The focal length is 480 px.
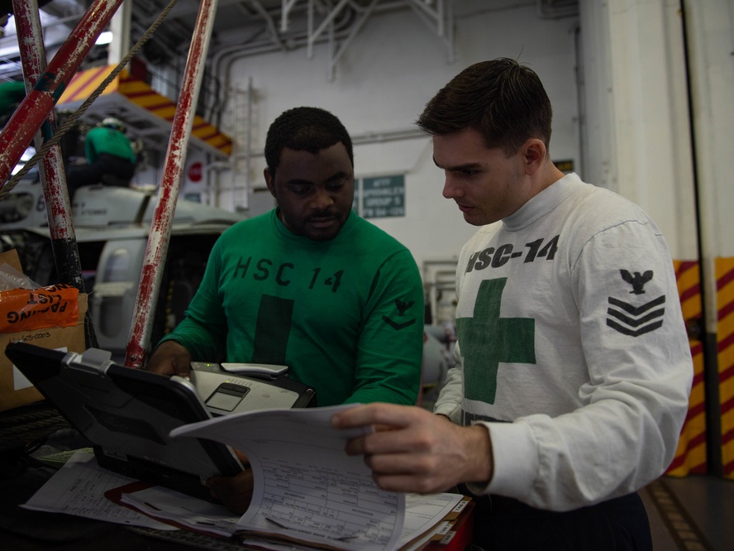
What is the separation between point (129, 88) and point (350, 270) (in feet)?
19.2

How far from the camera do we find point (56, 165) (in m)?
1.09

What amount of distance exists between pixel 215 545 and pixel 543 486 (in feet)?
1.59

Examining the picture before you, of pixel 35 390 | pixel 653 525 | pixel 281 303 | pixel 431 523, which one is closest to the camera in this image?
pixel 431 523

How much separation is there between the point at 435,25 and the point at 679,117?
4363 mm

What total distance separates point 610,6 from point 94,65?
22.3ft

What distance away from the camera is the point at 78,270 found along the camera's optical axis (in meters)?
1.15

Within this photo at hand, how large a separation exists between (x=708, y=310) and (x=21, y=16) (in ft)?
11.4

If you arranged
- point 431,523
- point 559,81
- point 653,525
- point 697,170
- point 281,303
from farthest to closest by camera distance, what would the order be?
point 559,81 > point 697,170 > point 653,525 > point 281,303 > point 431,523

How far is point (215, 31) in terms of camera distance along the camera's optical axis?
782cm

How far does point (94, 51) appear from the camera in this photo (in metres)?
6.27

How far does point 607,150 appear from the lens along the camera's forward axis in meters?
3.50

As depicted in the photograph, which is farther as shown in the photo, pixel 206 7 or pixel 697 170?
pixel 697 170

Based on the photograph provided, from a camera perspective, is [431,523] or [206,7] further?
[206,7]

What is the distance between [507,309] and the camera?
37.7 inches

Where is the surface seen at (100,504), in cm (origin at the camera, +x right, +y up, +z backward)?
(-48, -41, -85)

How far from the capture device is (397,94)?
22.3ft

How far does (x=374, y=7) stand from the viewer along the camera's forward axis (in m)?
6.67

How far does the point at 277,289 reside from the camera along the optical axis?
4.08ft

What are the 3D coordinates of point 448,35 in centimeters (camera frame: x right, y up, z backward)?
(108, 319, -639)

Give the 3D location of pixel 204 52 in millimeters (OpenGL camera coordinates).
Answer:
(-429, 588, -1259)

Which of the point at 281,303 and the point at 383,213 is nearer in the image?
the point at 281,303

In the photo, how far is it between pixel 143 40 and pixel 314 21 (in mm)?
7119
